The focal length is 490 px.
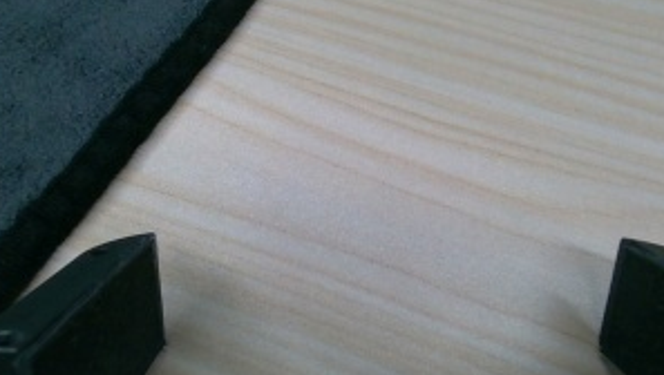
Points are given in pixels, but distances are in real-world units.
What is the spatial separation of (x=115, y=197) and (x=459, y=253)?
80 mm

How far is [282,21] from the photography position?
0.14m

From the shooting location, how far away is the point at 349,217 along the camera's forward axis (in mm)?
111

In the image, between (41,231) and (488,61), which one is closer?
(41,231)

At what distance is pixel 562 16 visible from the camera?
0.15 m

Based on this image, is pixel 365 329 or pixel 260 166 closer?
pixel 365 329

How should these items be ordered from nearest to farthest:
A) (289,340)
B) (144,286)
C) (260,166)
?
(144,286)
(289,340)
(260,166)

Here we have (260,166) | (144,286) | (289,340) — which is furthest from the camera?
(260,166)

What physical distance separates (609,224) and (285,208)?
2.93 inches

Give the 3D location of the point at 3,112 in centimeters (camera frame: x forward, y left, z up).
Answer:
(12.2, 8.2, 1.9)

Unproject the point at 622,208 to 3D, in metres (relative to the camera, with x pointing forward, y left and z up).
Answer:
(0.112, -0.068, -0.005)

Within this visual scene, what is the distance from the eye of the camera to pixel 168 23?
0.14 meters

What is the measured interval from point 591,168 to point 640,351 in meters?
0.06

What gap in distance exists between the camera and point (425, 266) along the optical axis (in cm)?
10.5

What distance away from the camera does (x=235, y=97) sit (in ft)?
0.43

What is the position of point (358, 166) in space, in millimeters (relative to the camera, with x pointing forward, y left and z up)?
(119, -7, 5)

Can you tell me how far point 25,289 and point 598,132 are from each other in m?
0.14

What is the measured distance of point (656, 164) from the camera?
0.390 feet

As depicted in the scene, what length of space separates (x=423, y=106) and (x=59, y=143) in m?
0.09

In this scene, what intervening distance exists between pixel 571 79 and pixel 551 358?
0.08m

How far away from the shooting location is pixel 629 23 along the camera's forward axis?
145 millimetres

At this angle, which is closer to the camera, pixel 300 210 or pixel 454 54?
pixel 300 210

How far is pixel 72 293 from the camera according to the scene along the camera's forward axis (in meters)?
0.06
